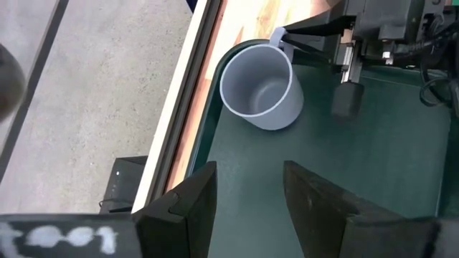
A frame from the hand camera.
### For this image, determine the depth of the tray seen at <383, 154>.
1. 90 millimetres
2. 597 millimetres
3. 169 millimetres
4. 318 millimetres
4. 318 millimetres

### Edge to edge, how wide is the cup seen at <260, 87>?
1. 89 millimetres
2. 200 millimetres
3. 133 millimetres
1. 89 millimetres

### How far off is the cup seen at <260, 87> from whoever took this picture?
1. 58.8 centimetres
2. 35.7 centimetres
2. 35.7 centimetres

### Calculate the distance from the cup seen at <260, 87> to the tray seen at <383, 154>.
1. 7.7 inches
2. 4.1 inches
1. 7.7 inches

